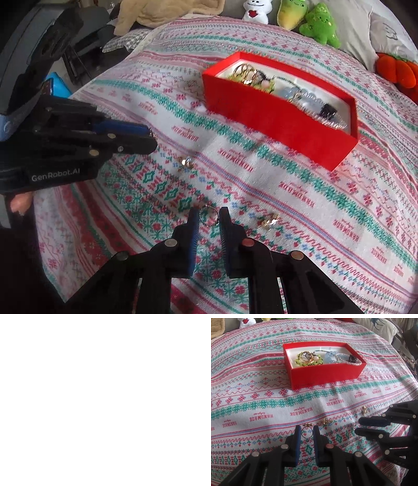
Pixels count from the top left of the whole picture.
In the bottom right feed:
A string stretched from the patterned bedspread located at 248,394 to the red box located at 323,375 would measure 0.152 m.
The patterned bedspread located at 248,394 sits 0.154 m from the camera.
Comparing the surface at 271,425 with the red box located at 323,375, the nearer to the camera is the surface at 271,425.
